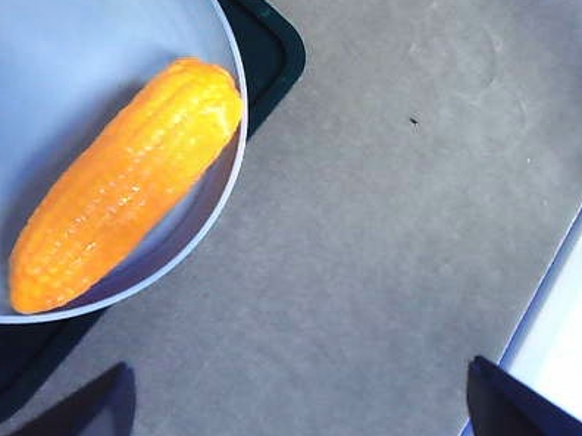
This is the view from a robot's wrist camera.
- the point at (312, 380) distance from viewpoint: 0.364 m
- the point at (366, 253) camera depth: 0.390 m
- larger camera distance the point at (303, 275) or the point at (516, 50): The point at (516, 50)
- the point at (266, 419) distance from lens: 0.352 m
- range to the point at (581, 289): 0.429 m
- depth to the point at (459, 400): 0.389 m
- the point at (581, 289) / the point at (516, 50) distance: 0.168 m
